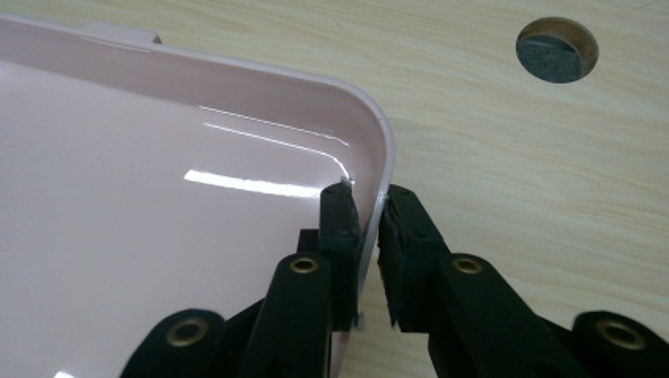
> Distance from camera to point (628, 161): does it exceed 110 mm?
Yep
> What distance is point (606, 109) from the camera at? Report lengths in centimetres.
20.6
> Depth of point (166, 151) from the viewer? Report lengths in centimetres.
17.0
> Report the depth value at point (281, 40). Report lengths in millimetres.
238
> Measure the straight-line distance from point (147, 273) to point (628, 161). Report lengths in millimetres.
263
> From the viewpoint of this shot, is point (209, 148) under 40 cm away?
Yep
